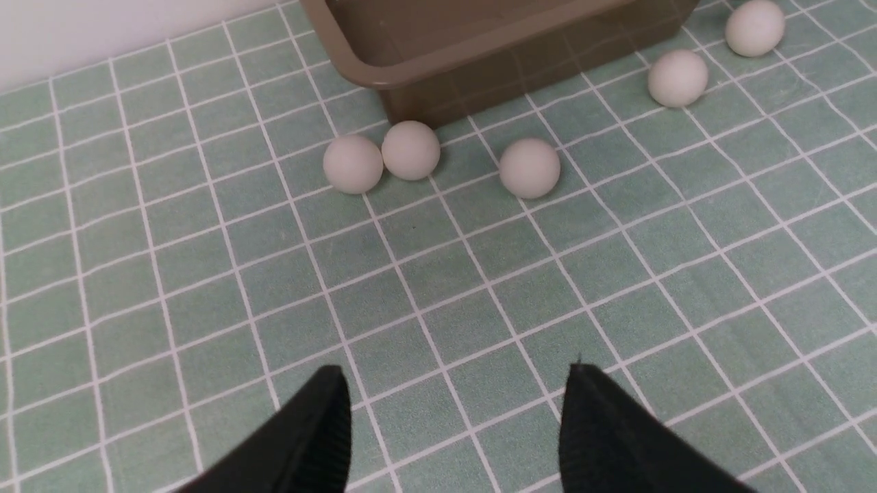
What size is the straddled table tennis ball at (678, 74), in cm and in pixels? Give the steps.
Real size ≈ 3.9 cm
Endpoints: (678, 49), (678, 107)
Size in pixels = 107 - 49 = 58 px
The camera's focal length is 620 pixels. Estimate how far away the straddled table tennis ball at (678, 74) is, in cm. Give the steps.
Depth = focal length × real size / size in pixels = 620 × 3.9 / 58 = 41.7 cm
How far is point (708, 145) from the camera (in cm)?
43.6
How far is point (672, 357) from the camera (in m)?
0.36
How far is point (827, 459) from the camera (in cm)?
32.7
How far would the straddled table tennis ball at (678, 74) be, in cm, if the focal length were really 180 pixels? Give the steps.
Depth = focal length × real size / size in pixels = 180 × 3.9 / 58 = 12.1 cm
